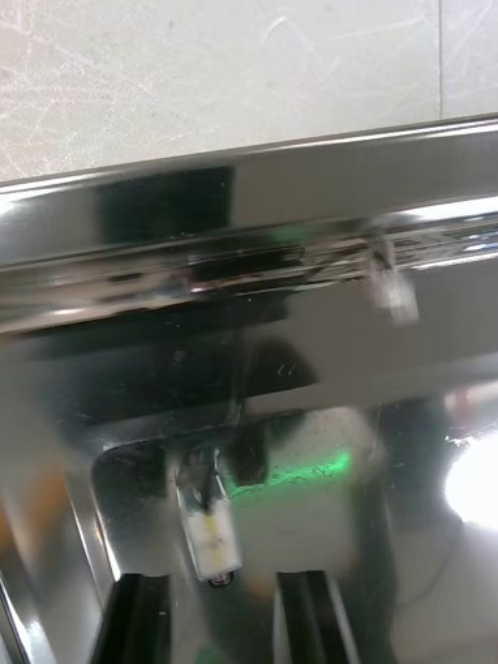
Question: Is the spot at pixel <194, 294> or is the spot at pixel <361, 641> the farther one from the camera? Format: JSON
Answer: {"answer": "spot at pixel <361, 641>"}

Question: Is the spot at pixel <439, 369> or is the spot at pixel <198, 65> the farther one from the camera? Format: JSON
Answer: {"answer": "spot at pixel <439, 369>"}

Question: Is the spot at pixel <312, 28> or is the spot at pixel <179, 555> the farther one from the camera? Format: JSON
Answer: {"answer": "spot at pixel <179, 555>"}

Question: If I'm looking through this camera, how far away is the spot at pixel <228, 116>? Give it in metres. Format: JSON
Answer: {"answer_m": 0.102}

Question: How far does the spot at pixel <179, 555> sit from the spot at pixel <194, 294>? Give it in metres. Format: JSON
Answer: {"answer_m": 0.068}

